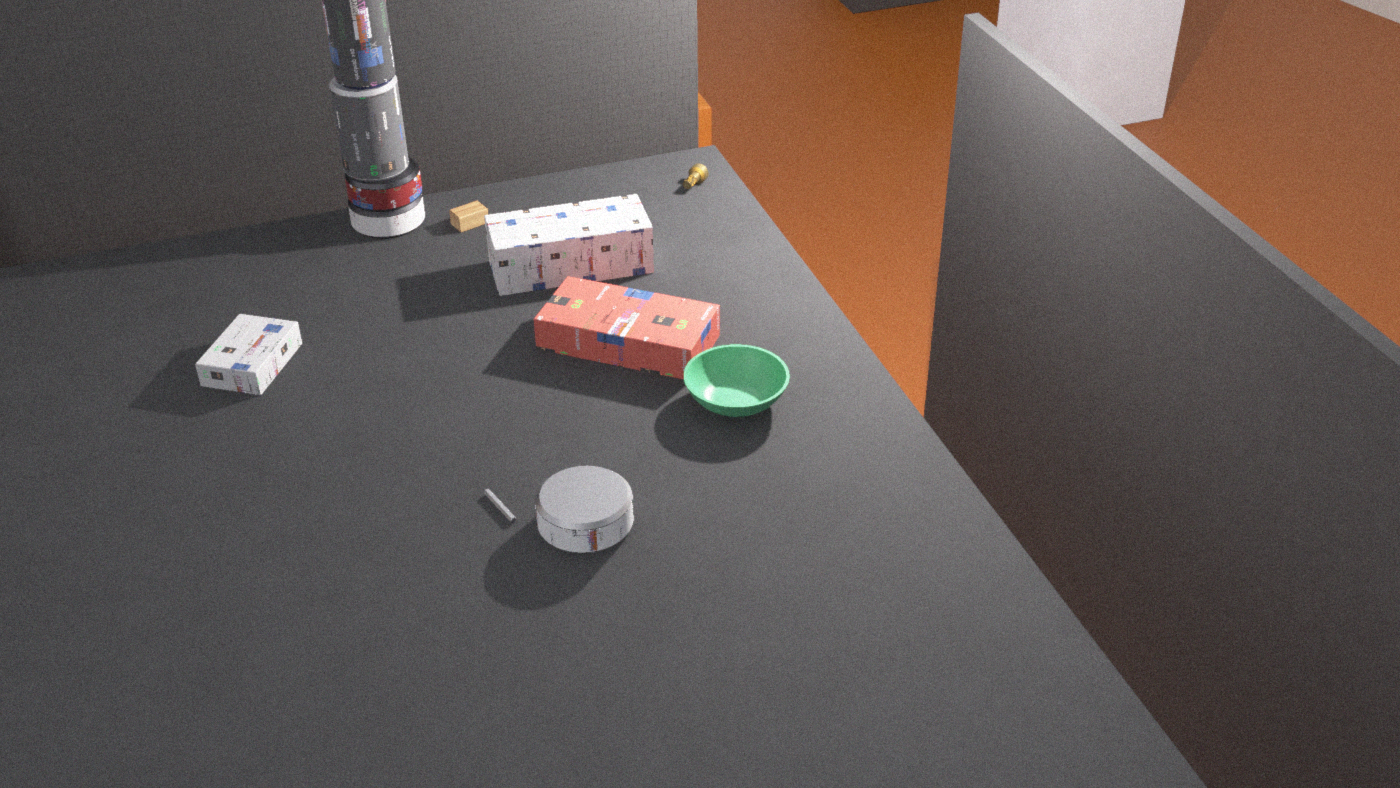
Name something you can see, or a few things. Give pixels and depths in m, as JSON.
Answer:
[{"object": "box", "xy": [569, 244], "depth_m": 1.611}, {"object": "bowl", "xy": [736, 379], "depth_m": 1.493}]

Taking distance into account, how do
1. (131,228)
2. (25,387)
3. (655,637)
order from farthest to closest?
(131,228)
(25,387)
(655,637)

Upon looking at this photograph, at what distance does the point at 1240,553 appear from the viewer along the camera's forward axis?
1.595 metres

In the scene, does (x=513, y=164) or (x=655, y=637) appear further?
(x=513, y=164)

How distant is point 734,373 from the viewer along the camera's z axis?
1.495 metres

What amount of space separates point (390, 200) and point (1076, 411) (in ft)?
2.859

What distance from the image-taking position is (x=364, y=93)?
1.624m

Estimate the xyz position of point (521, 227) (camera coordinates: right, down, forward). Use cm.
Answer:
(-19.4, -18.1, 162.7)

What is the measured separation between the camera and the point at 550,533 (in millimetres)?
1294

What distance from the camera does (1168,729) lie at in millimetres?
1813

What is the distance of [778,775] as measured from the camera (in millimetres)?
1107

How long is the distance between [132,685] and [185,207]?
79.9 cm

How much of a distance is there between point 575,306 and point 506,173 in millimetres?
457

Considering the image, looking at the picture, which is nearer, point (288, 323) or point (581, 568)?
point (581, 568)

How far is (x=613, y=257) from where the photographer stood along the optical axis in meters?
1.635

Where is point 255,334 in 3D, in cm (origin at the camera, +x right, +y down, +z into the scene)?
(-45.2, -6.1, 152.3)

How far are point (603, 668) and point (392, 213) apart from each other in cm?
72.1

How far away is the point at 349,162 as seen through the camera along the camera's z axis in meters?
1.679
